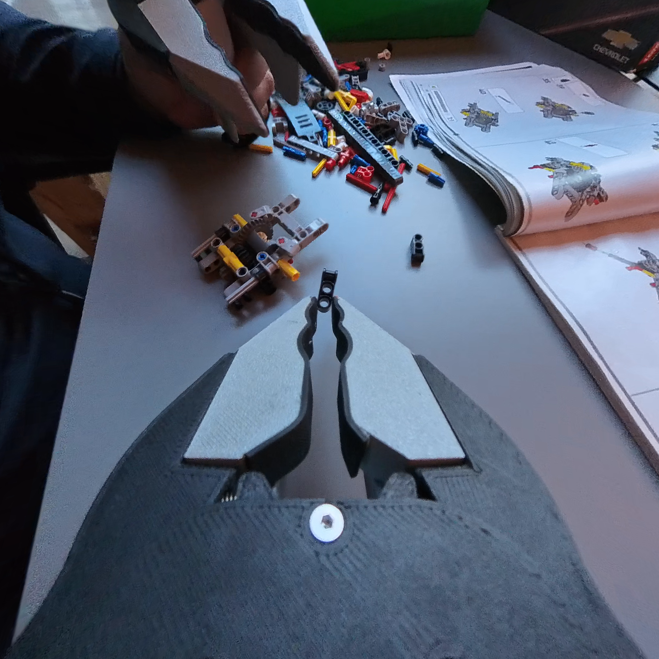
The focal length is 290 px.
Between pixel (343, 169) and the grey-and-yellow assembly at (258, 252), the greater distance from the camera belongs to pixel (343, 169).
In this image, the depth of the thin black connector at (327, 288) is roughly 0.156 m.
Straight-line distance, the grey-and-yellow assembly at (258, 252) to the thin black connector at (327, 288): 0.065 m.
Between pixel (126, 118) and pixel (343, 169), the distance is 0.205 m.
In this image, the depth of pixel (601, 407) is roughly 0.167 m.
